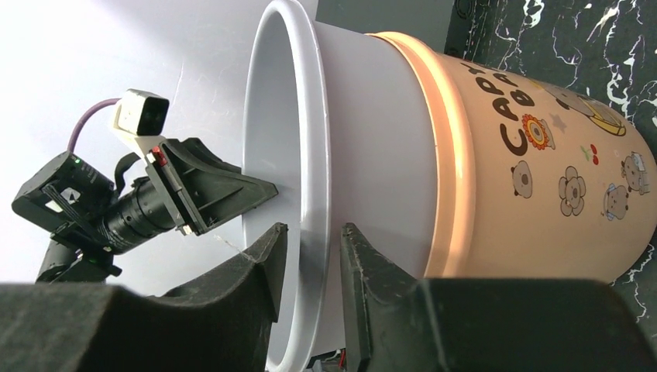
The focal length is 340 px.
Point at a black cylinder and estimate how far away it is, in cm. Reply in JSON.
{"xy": [138, 218], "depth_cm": 34.5}
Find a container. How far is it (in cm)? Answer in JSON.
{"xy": [411, 143], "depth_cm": 15.4}
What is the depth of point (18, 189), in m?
0.63
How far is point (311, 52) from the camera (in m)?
0.14
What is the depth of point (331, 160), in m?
0.14
